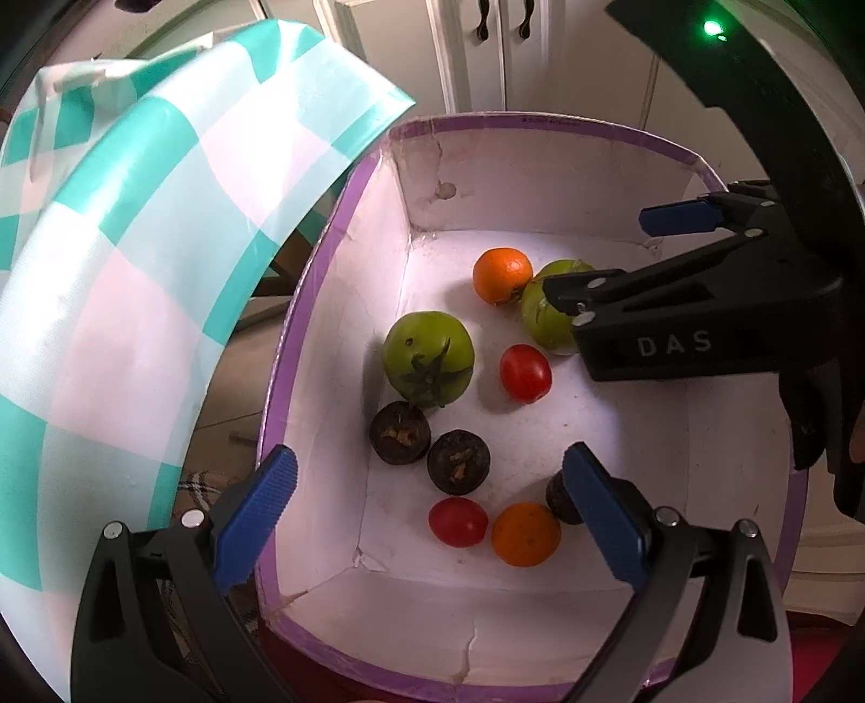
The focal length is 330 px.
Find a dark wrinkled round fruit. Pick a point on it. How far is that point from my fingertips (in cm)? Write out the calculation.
Where the fingertips would meet: pixel (430, 442), depth ≈ 13.1 cm
Dark wrinkled round fruit: pixel (458, 459), depth ≈ 19.5 cm
Forward = object depth - fingertip depth = 19.5 - 13.1 = 6.4 cm
Right of the fingertips ≈ 1.7 cm
Down from the fingertips ≈ 2.8 cm
Distance = √(forward² + right² + down²) = √(6.4² + 1.7² + 2.8²) = 7.2 cm
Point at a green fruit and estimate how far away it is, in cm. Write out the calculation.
Position in the image: (427, 352)
Edge pixels: (428, 311), (428, 407)
Apparent size = 407 - 311 = 96 px
True size ≈ 5.8 cm
Depth = focal length · true size / apparent size = 330 · 5.8 / 96 = 19.9 cm
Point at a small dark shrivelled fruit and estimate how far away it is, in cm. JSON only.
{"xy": [560, 504], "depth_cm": 17.6}
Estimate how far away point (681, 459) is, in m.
0.187
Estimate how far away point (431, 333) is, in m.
0.192
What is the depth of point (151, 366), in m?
0.088
